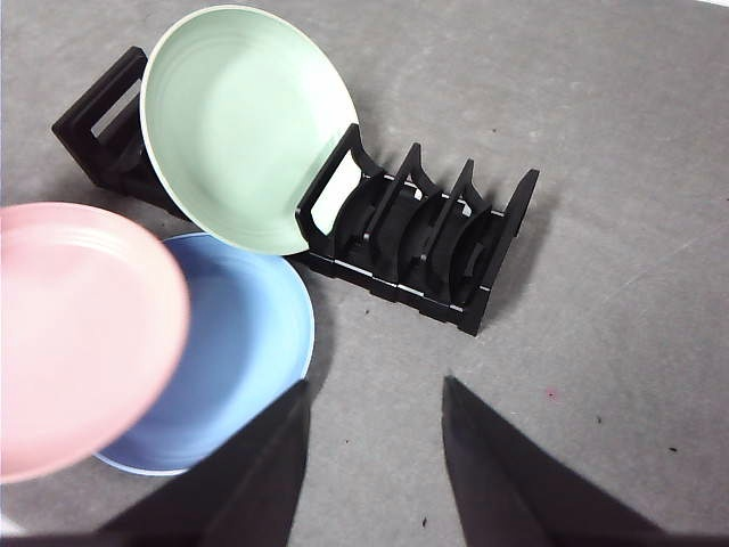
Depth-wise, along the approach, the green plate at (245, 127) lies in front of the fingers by 0.353 m.
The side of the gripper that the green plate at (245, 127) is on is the left.
